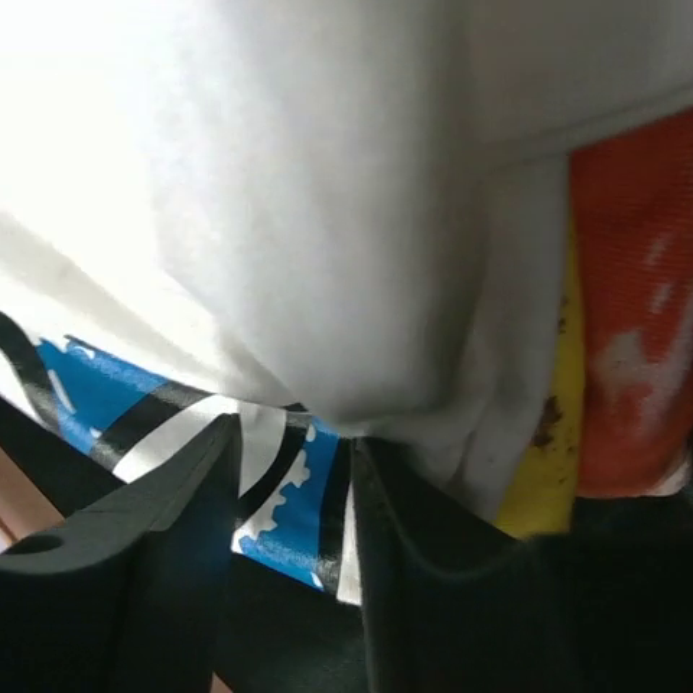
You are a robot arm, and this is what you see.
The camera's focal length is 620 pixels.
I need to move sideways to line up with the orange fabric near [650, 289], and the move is 2.3 in right.
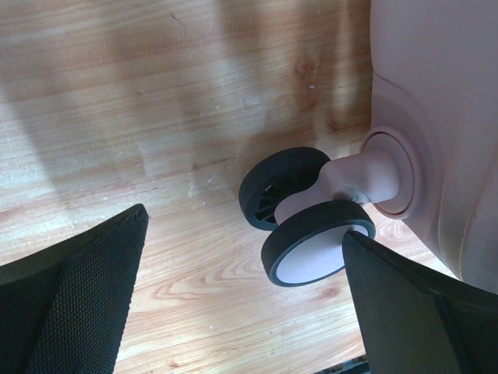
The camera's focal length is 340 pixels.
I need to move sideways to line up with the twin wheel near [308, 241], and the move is 1.1 in right.
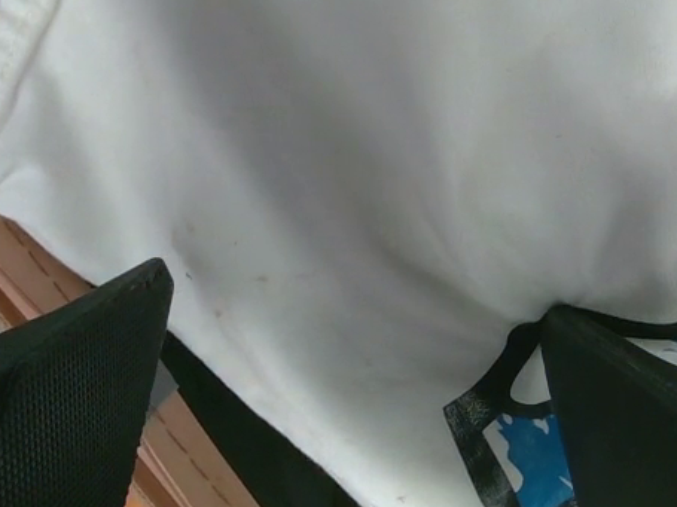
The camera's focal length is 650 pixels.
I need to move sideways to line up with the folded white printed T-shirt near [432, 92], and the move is 0.6 in right.
